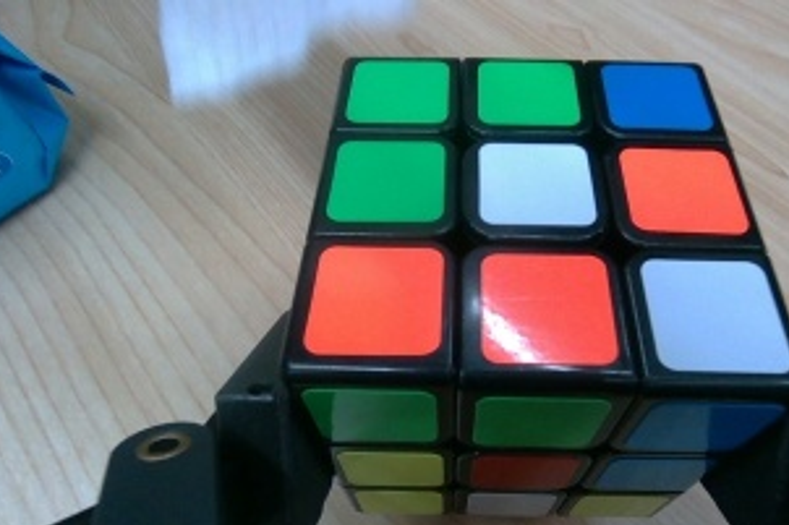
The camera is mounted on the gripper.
What's the minimum gripper opening that fits around the cube? Give it in centimetres. Round it. Answer in JSON.

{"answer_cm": 5}

distance camera the cube
Give it in centimetres. Round it. Answer in JSON.

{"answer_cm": 6}

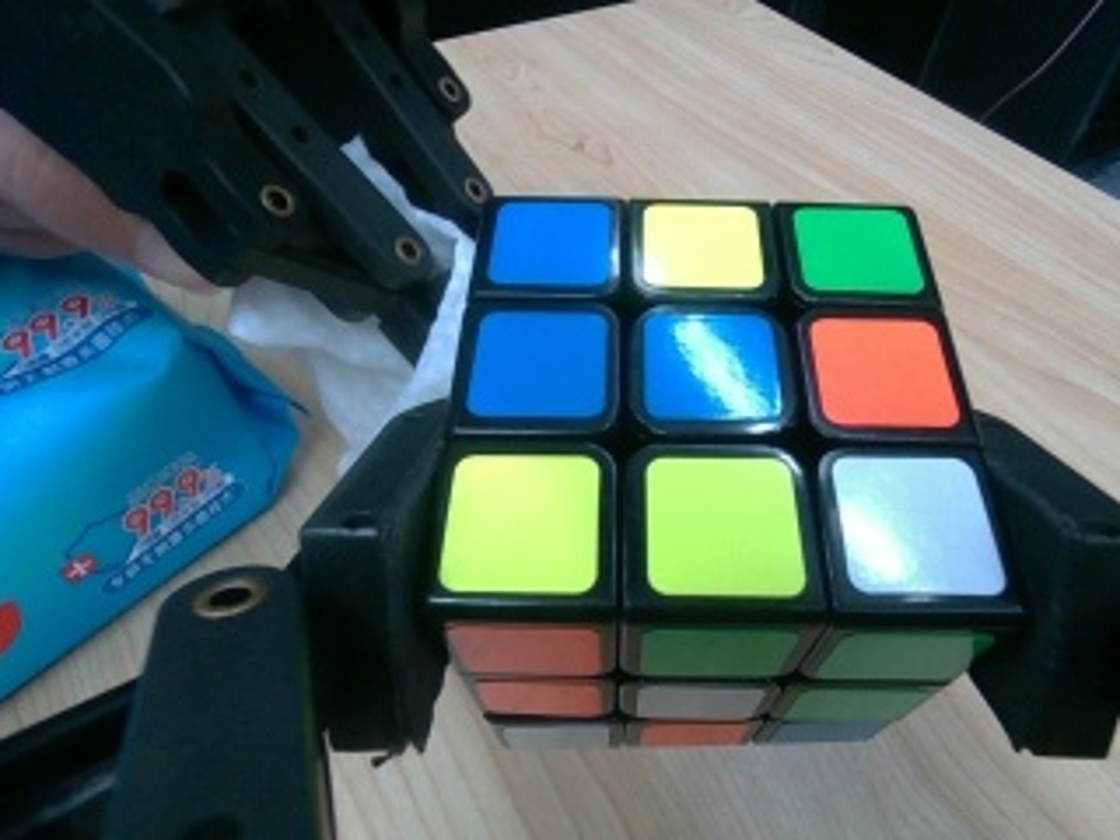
distance camera the cube
Give it in centimetres. Round it. Answer in JSON.

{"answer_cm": 7}

